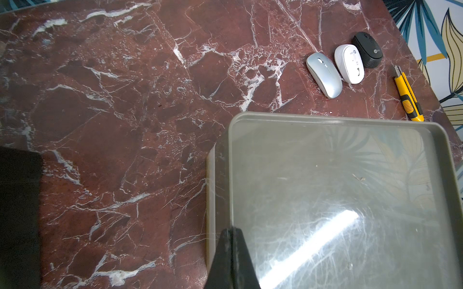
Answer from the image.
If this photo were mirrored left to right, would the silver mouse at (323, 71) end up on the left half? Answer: yes
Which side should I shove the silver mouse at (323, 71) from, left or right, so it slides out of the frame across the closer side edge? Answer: left
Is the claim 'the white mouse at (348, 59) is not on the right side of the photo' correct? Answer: no
